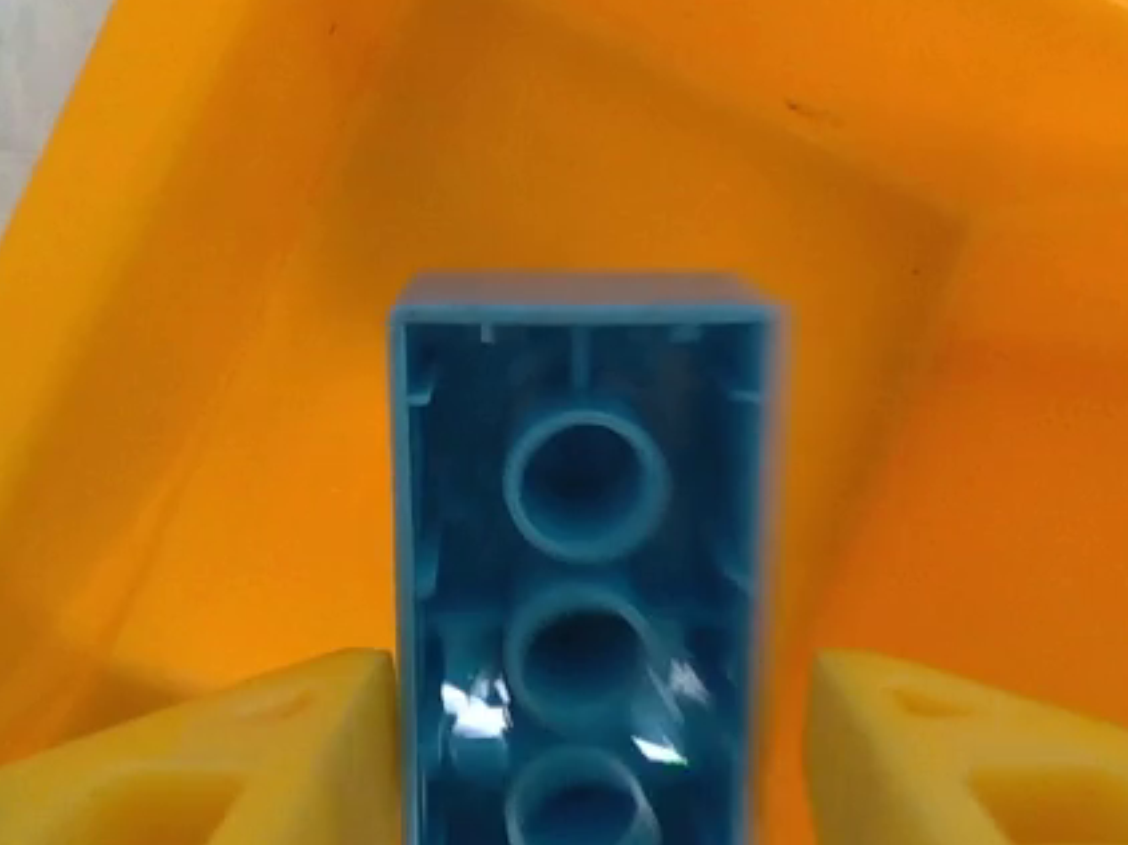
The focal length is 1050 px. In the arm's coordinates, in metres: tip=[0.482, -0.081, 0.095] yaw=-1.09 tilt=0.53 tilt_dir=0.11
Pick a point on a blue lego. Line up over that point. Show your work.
Blue lego: at (584, 602)
Going straight down, the gripper lands at: (603, 705)
Gap right in the image ~ -0.002 m
Gap up in the image ~ 0.010 m
Image right, in the arm's axes = (cos(yaw), sin(yaw)) = (cos(-1.09), sin(-1.09)) = (0.462, -0.887)
Image up, in the arm's axes = (-sin(yaw), cos(yaw)) = (0.887, 0.462)
Move = gap right * image right + gap up * image up = -0.002 * (0.462, -0.887) + 0.010 * (0.887, 0.462) = (0.008, 0.006) m
Goal = tip + move = (0.482, -0.081) + (0.008, 0.006) = (0.490, -0.075) m
Length of the move = sqrt(0.008**2 + 0.006**2) = 0.010 m
Lined up already (within 0.02 m)? 0.010 < 0.02, so yes
